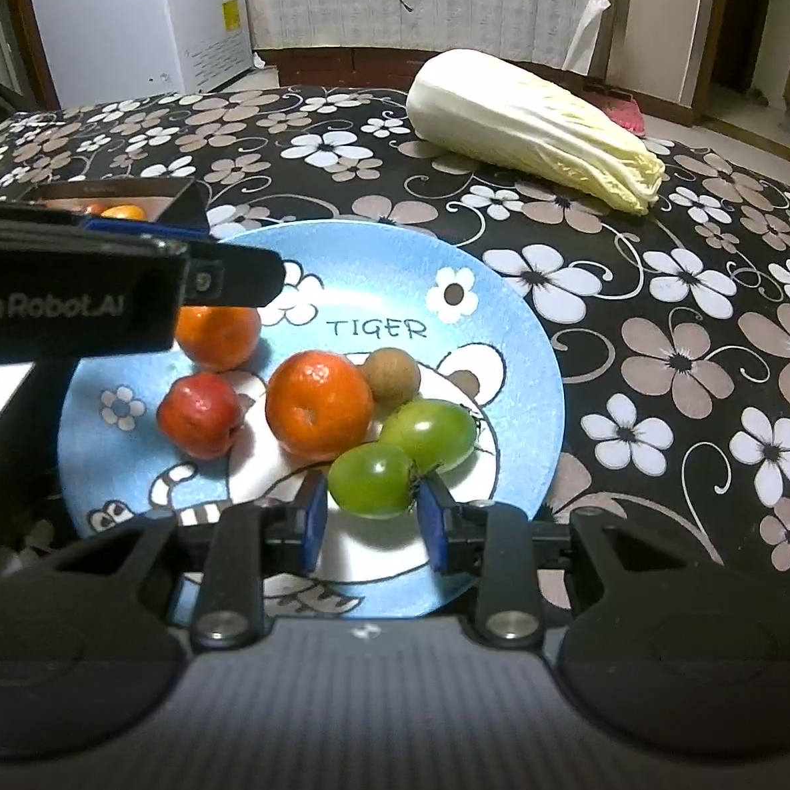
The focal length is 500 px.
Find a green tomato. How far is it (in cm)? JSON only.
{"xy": [369, 482], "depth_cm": 13.2}
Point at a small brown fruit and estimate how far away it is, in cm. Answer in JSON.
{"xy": [392, 374], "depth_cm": 19.1}
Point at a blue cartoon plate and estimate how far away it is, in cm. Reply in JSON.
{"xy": [366, 287], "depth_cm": 25.2}
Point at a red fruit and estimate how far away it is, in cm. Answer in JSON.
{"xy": [199, 413], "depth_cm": 17.9}
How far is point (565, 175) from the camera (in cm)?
31.6
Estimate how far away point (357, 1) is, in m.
1.376
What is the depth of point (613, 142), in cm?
29.0
